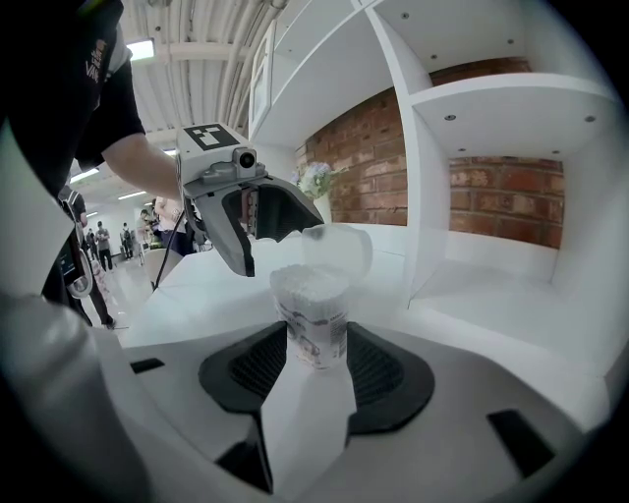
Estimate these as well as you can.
### Less than 20 centimeters from the camera: is that where the container at [313, 315] is? (Y/N)
Y

### the point at [400, 193] further than 100 centimeters from cam
(Y/N)
N

### Tell me if the point at [268, 267] is beyond 20 centimeters from the camera. (Y/N)
Y

### Compared with the point at [273, 138], is the point at [421, 139] closer to the camera? (Y/N)
Y

